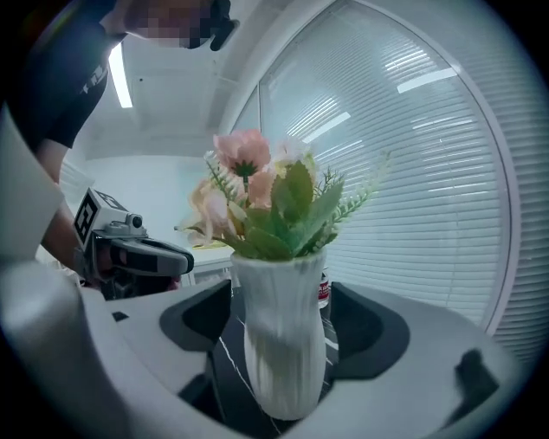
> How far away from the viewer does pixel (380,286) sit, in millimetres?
It's about 343 millimetres away.
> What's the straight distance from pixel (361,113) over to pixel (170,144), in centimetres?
I'd say 389.4 centimetres.
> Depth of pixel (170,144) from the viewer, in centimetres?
I'd estimate 246.6 centimetres.
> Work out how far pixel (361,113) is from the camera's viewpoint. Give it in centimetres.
It's about 34.7 centimetres away.
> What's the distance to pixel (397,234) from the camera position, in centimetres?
Approximately 30.6 centimetres.
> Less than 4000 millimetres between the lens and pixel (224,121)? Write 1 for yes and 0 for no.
1
